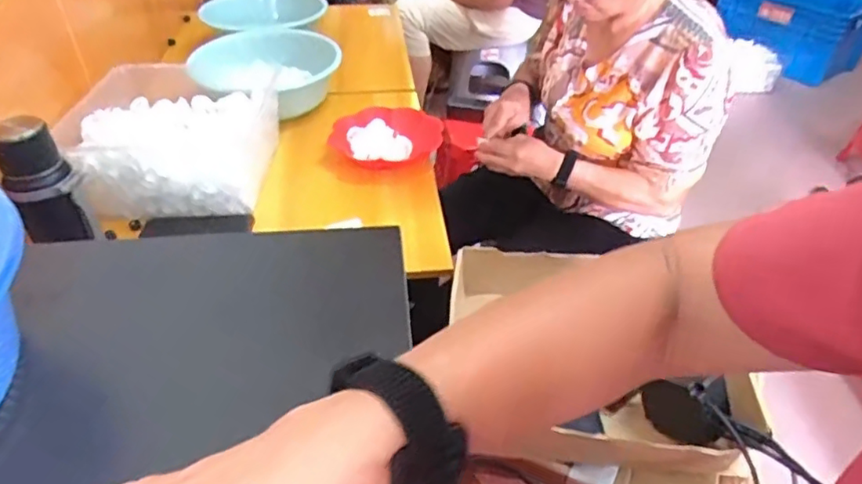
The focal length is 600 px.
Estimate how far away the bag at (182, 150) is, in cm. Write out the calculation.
Opposite edges: (55, 140), (278, 140)
Actual span ≈ 38.3 cm
Span in the image = 278 - 55 = 223 px
Depth = focal length * actual span / span in the image = 600 * 38.3 / 223 = 103.0 cm
